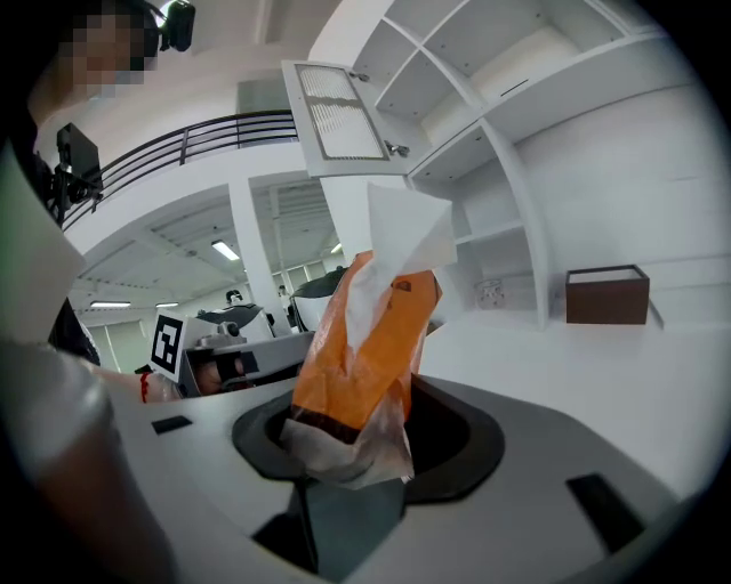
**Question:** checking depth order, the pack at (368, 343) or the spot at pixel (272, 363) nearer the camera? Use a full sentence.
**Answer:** When the pack at (368, 343) and the spot at pixel (272, 363) are compared by distance to the camera, the closer is the pack at (368, 343).

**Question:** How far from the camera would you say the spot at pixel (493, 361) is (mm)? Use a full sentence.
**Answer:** The distance between the lens and the spot at pixel (493, 361) is 288 mm.

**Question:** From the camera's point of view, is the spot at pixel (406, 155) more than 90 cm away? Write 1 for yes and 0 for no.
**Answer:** 0

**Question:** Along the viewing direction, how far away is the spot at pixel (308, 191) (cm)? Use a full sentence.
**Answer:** The camera is separated from the spot at pixel (308, 191) by 237.1 cm.

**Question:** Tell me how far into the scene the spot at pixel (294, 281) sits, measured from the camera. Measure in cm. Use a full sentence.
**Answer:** From the lens, the spot at pixel (294, 281) is about 373.6 cm away.

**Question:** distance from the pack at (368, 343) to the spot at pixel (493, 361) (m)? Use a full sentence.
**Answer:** distance from the pack at (368, 343) to the spot at pixel (493, 361) is roughly 0.351 m

